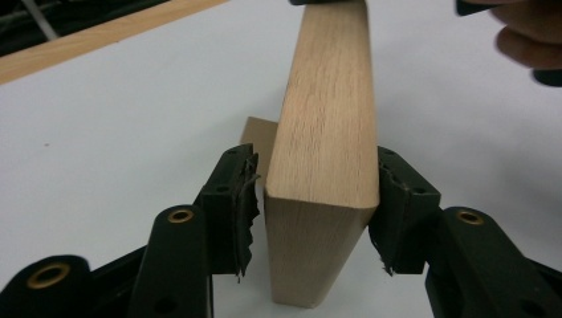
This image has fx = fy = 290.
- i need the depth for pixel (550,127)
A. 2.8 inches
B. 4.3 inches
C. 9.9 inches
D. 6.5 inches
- C
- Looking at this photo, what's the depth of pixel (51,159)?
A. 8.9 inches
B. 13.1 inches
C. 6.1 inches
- A
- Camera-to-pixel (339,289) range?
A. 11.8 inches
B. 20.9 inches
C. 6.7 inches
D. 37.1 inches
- C
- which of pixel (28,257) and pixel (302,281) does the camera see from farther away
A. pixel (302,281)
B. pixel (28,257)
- B
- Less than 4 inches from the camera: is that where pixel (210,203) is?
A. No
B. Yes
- B
